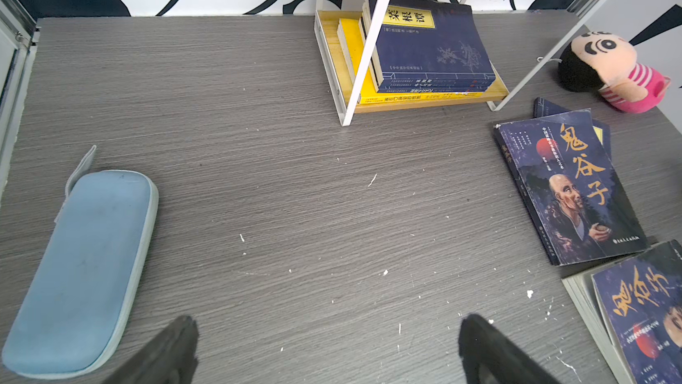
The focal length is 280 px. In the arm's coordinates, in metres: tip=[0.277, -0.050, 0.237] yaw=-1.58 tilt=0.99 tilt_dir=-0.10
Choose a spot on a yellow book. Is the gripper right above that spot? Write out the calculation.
Yellow book: at (350, 39)
Spot straight below the gripper: (295, 340)
Error right in the picture ≈ 0.065 m
Error up in the picture ≈ 0.376 m
Picture right, in the arm's axes = (cos(yaw), sin(yaw)) = (cos(-1.58), sin(-1.58)) = (-0.009, -1.000)
Picture up, in the arm's axes = (-sin(yaw), cos(yaw)) = (1.000, -0.009)
Move = error right × picture right + error up × picture up = 0.065 × (-0.009, -1.000) + 0.376 × (1.000, -0.009) = (0.375, -0.068) m
Goal = tip + move = (0.277, -0.050) + (0.375, -0.068) = (0.652, -0.118) m
Distance to move = √(0.375² + (-0.068)²) = 0.381 m
Lined up (within 0.02 m)? 0.381 ≥ 0.02, so no
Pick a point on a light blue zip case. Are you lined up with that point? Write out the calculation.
Light blue zip case: at (69, 325)
Spot straight below the gripper: (295, 340)
Error right in the picture ≈ -0.193 m
Error up in the picture ≈ 0.012 m
Picture right, in the arm's axes = (cos(yaw), sin(yaw)) = (cos(-1.58), sin(-1.58)) = (-0.009, -1.000)
Picture up, in the arm's axes = (-sin(yaw), cos(yaw)) = (1.000, -0.009)
Move = error right × picture right + error up × picture up = -0.193 × (-0.009, -1.000) + 0.012 × (1.000, -0.009) = (0.014, 0.193) m
Goal = tip + move = (0.277, -0.050) + (0.014, 0.193) = (0.291, 0.143) m
Distance to move = √(0.014² + 0.193²) = 0.194 m
Lined up (within 0.02 m)? 0.194 ≥ 0.02, so no
